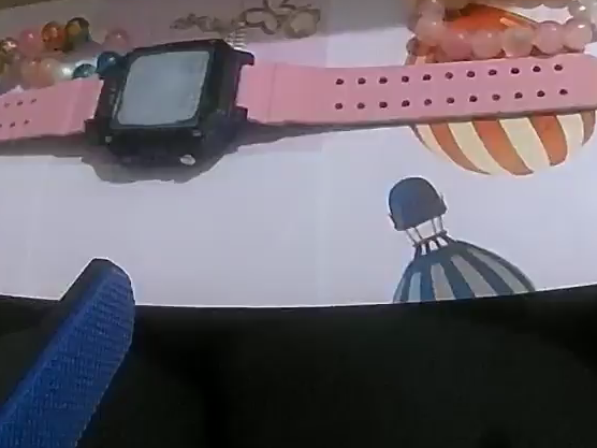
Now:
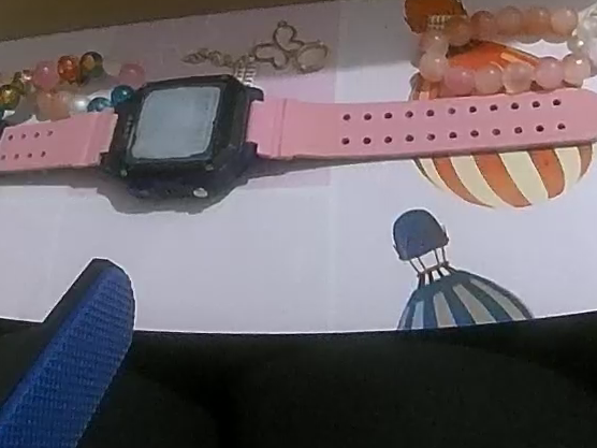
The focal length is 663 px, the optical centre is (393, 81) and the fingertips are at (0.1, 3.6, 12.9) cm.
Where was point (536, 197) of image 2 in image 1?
[537, 164]
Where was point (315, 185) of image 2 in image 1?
[307, 151]
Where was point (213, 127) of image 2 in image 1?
[201, 92]
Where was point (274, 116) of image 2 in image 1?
[264, 80]
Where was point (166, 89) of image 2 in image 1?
[154, 54]
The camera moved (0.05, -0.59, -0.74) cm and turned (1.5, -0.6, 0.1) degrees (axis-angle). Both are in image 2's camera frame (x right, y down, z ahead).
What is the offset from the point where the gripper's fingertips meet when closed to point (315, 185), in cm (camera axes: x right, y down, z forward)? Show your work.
In image 1: (307, 151)
Lens distortion: small
Without the rotation = (307, 151) rotated by (-1.5, 0.6, -0.1) degrees = (314, 169)
Disparity in y = 169 - 185 = -16 px
Pixels from centre = 169 - 81 = 88 px
Depth = (focal length · move down - pixels from centre · move ahead) / disparity = (663 · (-0.59) - 88 · (-0.74)) / (-16) = (-391.17 - (-65.12)) / (-16) = -326.05 / (-16) = 20.4 cm
Right of the camera = (x - centre x) · depth / focal length = (315 - 393) · 20.4 / 663 = -2.4 cm
Down from the camera = (y - centre y) · depth / focal length = (185 - 81) · 20.4 / 663 = 3.2 cm
Offset = (right, down, depth) - fingertips = (-2.4, 3.2, 20.4) - (0.1, 3.6, 12.9) = (-2.5, -0.4, 7.5) cm
Between the fingers? no
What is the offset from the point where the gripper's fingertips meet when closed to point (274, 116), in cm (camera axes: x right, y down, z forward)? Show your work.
In image 1: (264, 80)
Lens distortion: small
Without the rotation = (264, 80) rotated by (-1.5, 0.6, -0.1) degrees = (271, 98)
Disparity in y = 98 - 116 = -18 px
Pixels from centre = 98 - 81 = 17 px
Depth = (focal length · move down - pixels from centre · move ahead) / disparity = (663 · (-0.59) - 17 · (-0.74)) / (-18) = (-391.17 - (-12.58)) / (-18) = -378.59 / (-18) = 21.0 cm
Right of the camera = (x - centre x) · depth / focal length = (274 - 393) · 21.0 / 663 = -3.8 cm
Down from the camera = (y - centre y) · depth / focal length = (116 - 81) · 21.0 / 663 = 1.1 cm
Offset = (right, down, depth) - fingertips = (-3.8, 1.1, 21.0) - (0.1, 3.6, 12.9) = (-3.9, -2.5, 8.1) cm
Between the fingers? no
